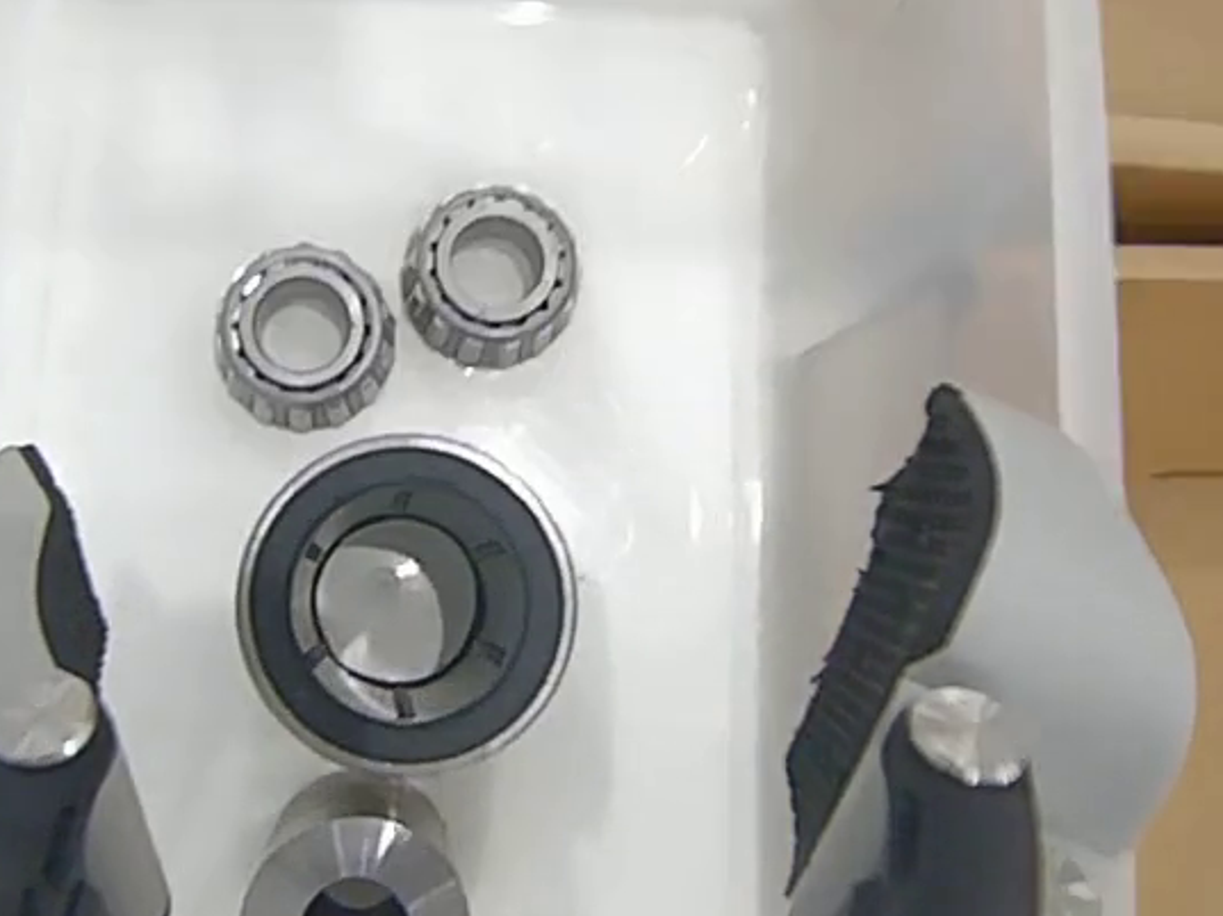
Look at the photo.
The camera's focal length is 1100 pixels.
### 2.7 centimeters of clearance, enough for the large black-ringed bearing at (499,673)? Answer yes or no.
no

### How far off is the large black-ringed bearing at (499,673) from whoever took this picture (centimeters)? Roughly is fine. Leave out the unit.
17

